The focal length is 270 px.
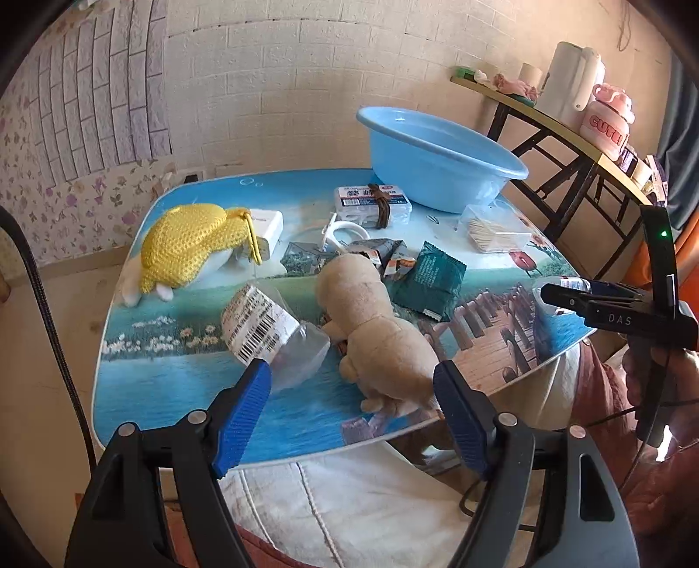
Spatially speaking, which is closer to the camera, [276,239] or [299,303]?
[299,303]

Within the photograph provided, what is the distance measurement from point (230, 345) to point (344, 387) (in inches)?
3.04

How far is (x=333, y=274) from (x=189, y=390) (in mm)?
125

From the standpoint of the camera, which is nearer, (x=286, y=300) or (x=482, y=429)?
(x=482, y=429)

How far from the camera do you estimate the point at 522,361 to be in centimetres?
19.5

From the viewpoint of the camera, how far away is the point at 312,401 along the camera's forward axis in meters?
0.158

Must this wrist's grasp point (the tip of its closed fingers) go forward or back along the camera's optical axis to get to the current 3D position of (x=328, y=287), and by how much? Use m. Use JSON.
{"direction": "forward", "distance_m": 0.037}

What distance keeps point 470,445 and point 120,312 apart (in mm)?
264

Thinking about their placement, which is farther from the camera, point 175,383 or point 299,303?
point 299,303

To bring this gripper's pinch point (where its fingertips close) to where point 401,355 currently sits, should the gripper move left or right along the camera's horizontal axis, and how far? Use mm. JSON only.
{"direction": "right", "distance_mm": 25}

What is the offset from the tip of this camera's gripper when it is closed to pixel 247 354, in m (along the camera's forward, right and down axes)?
(0.011, -0.059, 0.001)

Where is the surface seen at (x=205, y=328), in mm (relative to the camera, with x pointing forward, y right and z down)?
(180, -109, 27)

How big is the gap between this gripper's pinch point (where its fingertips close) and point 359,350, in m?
0.014

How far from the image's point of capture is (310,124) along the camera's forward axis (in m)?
0.700

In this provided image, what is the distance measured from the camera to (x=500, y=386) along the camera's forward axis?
177 mm

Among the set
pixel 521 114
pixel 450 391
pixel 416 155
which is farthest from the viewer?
pixel 521 114

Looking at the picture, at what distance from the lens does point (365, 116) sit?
280 mm

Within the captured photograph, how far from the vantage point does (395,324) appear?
14.7 cm

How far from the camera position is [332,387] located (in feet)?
0.544

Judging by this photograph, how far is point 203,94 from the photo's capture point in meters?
0.525

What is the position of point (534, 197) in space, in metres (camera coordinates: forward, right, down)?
(0.608, 0.531, -0.272)

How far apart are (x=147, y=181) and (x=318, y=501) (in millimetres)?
1002

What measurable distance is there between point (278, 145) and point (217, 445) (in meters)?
0.856

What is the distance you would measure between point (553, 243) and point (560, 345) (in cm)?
56.0

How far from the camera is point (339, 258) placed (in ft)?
0.572

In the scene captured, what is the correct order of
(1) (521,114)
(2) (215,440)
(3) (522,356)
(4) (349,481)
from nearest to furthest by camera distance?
(2) (215,440)
(4) (349,481)
(3) (522,356)
(1) (521,114)

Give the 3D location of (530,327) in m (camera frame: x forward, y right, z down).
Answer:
(0.222, 0.178, 0.035)
